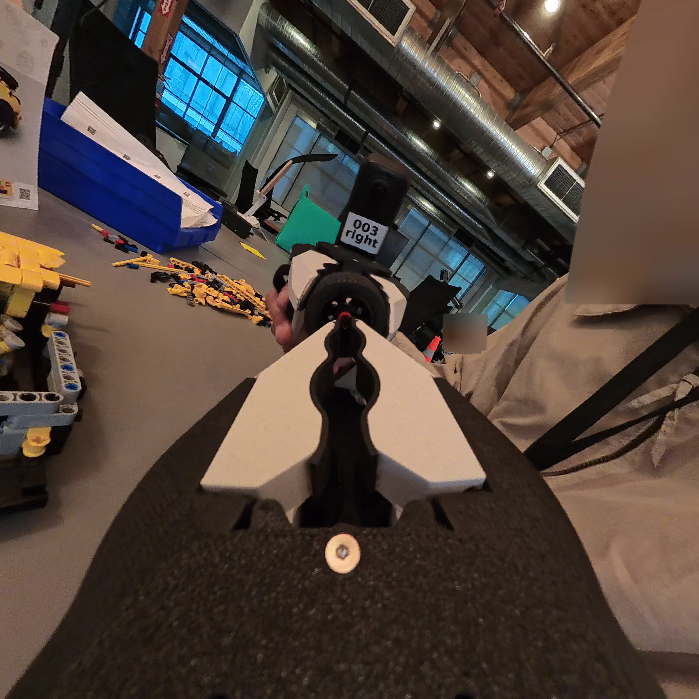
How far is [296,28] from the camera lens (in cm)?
465.2

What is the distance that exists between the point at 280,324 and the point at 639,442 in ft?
0.911

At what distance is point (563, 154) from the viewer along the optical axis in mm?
3763

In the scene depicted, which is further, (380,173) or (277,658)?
(380,173)

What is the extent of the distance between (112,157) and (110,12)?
6.210m

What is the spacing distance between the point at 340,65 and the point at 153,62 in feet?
15.842

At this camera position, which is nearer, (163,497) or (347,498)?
(163,497)

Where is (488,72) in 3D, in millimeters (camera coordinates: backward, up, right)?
(-3407, 3212, 1609)

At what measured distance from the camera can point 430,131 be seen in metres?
4.777

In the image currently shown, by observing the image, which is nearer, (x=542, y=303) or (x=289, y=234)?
(x=542, y=303)

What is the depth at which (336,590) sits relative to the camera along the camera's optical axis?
45mm

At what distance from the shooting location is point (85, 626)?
4.5cm

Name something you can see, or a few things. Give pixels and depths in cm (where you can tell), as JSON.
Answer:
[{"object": "red axle pin", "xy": [343, 315]}, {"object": "wheel", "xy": [346, 281], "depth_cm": 14.7}, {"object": "blue bin", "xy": [113, 189], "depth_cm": 43.5}]

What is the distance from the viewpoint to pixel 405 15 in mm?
2626

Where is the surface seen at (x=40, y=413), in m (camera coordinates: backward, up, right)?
(-0.138, -0.030, -0.146)

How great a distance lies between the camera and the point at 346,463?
0.273 m

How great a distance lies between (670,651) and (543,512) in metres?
0.195

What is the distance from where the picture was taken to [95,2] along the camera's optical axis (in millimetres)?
3260
